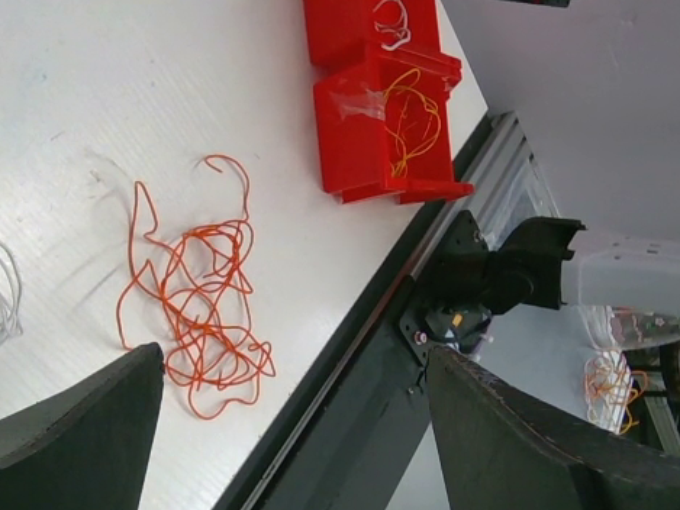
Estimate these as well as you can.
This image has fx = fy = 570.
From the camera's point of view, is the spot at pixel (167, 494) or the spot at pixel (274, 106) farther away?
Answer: the spot at pixel (274, 106)
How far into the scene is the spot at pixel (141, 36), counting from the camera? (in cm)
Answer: roughly 40.6 centimeters
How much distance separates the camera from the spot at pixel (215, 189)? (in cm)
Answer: roughly 43.8 centimeters
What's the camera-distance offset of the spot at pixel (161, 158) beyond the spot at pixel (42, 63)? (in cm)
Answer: roughly 5.6 centimeters
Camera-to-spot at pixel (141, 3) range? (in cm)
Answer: roughly 40.9 centimeters
